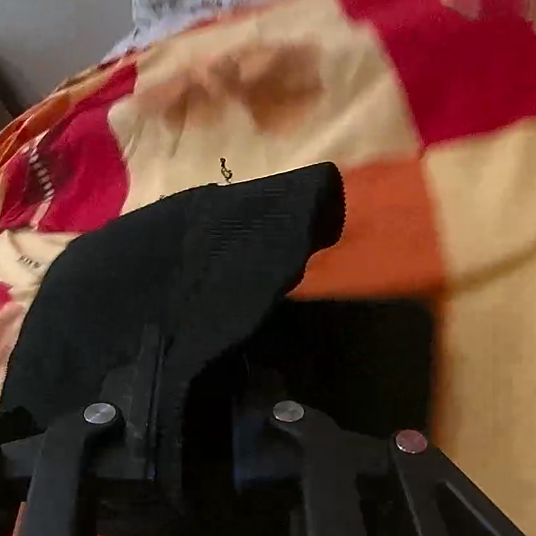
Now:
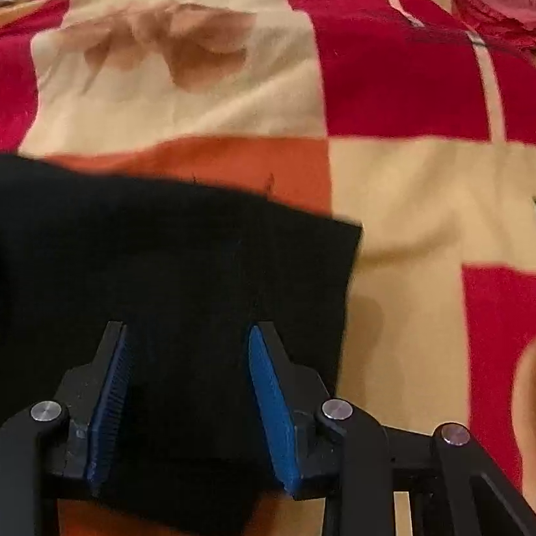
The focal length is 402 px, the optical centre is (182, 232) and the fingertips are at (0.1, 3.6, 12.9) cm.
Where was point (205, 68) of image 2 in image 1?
[286, 107]
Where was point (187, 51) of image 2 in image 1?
[263, 94]
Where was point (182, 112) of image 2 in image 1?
[274, 157]
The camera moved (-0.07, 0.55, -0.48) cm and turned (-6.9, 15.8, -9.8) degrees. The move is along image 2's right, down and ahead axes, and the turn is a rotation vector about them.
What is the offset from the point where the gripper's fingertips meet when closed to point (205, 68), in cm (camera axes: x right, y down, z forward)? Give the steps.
In image 1: (286, 107)
Lens distortion: small
With the camera's turn undone = (286, 107) rotated by (6.9, -15.8, 9.8) degrees = (199, 68)
Parallax in x = 199 - 205 = -6 px, too small to triangulate
Estimated depth: about 28.9 cm
Right of the camera: about 1.8 cm
Down from the camera: about -12.5 cm
Offset = (right, down, depth) - fingertips = (1.8, -12.5, 28.9) - (0.1, 3.6, 12.9) = (1.7, -16.1, 16.0) cm
Would closing now pinch that exact spot? no
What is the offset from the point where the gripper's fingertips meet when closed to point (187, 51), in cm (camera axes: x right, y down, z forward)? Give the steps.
In image 1: (263, 94)
Lens distortion: too large to triangulate
Estimated depth: about 29.1 cm
Right of the camera: about 0.4 cm
Down from the camera: about -14.1 cm
Offset = (right, down, depth) - fingertips = (0.4, -14.1, 29.1) - (0.1, 3.6, 12.9) = (0.3, -17.7, 16.2) cm
Would closing now pinch that exact spot? no
